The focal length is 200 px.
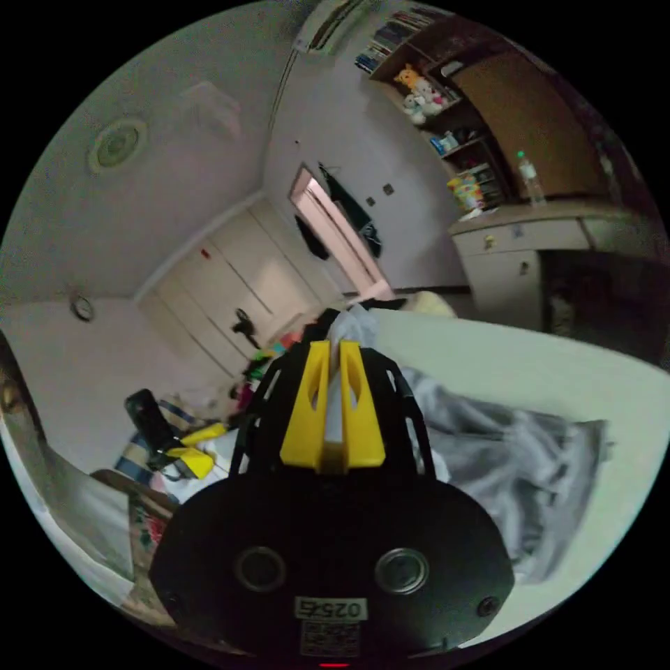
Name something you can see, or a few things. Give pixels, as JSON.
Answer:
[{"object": "gray pants", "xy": [502, 467]}, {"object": "white desk", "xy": [558, 363]}]

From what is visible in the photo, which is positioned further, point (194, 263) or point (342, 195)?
point (194, 263)

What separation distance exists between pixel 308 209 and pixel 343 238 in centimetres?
73.3

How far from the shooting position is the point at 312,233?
113.92 inches

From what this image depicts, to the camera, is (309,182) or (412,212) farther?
(309,182)

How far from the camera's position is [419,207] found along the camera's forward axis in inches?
55.43

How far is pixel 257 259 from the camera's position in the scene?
10.275ft

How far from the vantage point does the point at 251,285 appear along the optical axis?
3.185 metres

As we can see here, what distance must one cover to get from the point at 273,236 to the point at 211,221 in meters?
1.265

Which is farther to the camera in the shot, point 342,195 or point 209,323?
point 209,323

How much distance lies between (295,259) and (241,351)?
194.2cm

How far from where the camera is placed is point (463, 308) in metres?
1.502

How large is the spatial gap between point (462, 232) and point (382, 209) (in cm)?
119.0

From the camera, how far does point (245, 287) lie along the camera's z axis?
10.391 feet

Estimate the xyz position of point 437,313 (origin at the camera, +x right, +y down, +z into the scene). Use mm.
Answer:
(506, -146, 901)

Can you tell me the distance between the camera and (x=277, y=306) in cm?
341.2

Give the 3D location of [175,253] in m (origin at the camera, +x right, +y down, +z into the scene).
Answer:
(-2.904, -1.602, 2.603)

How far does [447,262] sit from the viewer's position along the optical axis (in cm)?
161.9
